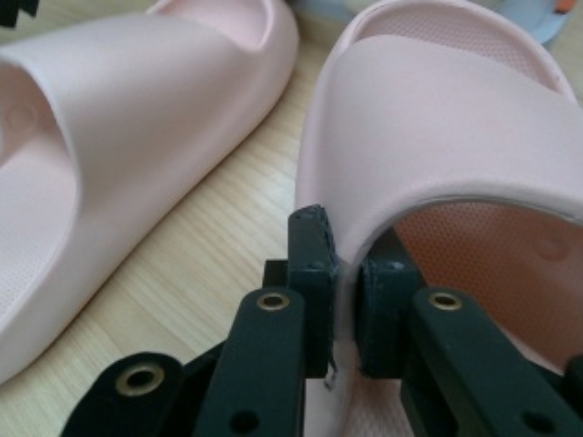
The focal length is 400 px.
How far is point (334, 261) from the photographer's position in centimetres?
8.3

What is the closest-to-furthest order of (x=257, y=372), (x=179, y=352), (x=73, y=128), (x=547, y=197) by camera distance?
(x=257, y=372)
(x=547, y=197)
(x=73, y=128)
(x=179, y=352)

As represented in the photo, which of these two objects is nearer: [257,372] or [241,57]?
[257,372]

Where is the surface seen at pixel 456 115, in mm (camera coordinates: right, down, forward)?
(41, -25, 96)

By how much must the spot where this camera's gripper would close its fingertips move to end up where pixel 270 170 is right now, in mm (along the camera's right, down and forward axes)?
(-23, -31, 93)

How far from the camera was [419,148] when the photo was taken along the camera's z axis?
3.46 inches

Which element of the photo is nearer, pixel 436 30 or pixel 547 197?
pixel 547 197

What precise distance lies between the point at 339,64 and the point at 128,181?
0.10 meters

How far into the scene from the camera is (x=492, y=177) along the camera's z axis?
77mm

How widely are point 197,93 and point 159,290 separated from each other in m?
0.09

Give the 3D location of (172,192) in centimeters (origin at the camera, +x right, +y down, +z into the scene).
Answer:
(-5.9, -1.3, 19.9)

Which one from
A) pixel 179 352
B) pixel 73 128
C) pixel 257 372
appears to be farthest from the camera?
pixel 179 352

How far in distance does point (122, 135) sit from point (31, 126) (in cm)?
8.1

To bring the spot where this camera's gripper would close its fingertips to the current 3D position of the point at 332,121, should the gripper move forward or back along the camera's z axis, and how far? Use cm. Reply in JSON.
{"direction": "forward", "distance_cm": 1.9}

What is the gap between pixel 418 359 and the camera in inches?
2.76

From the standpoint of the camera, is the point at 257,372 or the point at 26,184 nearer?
the point at 257,372

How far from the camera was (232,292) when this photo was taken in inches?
7.18

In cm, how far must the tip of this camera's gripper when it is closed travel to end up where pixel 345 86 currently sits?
5.9

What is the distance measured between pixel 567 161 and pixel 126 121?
15.4 cm

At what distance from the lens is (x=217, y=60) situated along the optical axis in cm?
18.1

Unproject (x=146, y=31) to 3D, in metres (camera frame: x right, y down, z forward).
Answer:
(-0.063, -0.082, 0.175)

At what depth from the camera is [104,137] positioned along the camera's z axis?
16.1 cm

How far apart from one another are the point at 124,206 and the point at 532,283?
0.17 m

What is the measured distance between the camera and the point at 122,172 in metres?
0.17

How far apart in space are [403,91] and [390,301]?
0.07 meters

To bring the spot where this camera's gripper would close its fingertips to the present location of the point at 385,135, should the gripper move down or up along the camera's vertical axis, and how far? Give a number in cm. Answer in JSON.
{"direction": "up", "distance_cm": 2.7}

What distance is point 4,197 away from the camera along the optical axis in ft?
0.68
